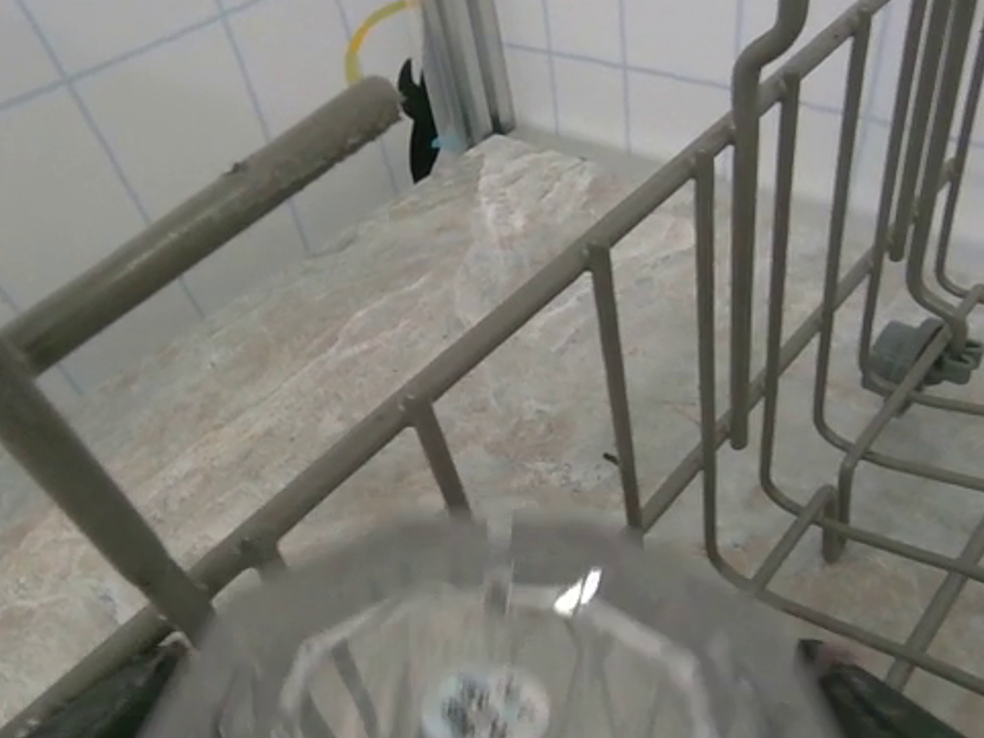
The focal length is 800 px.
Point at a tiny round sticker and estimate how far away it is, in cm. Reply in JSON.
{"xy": [487, 712], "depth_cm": 10.2}
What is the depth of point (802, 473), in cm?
28.3
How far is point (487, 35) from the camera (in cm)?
51.9
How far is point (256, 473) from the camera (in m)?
0.341
